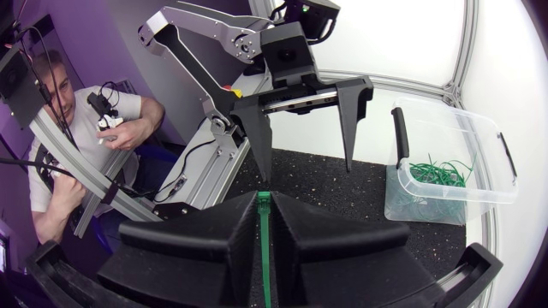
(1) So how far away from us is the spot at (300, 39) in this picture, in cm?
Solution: 15.9
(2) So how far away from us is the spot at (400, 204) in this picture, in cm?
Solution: 28.5
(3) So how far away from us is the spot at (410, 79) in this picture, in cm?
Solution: 54.6
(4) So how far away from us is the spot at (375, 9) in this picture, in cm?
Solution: 43.4
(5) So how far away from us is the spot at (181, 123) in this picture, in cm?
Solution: 148.7
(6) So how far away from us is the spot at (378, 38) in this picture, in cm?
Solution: 50.3
